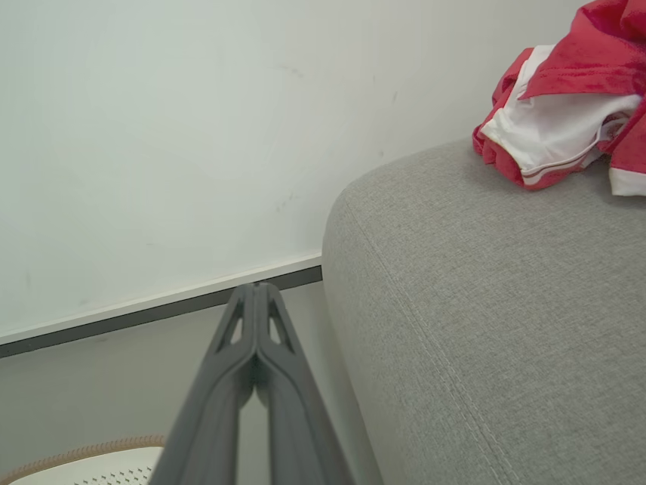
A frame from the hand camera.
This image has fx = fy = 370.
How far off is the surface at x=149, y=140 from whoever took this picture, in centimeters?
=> Approximately 61.2 centimeters.
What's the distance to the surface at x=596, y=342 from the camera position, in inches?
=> 8.3 inches, roughly.
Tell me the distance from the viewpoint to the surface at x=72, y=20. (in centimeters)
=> Depth: 50.6 centimeters.
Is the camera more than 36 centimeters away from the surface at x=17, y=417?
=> yes
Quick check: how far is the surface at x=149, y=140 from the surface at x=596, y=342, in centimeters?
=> ~64.2 centimeters
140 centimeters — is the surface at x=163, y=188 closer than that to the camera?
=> yes
